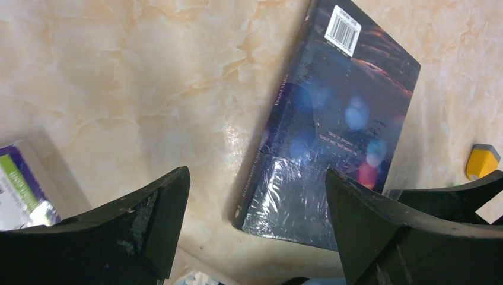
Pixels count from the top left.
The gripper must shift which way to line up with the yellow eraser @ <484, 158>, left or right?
right
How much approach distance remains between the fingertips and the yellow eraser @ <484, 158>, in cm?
14.2 cm
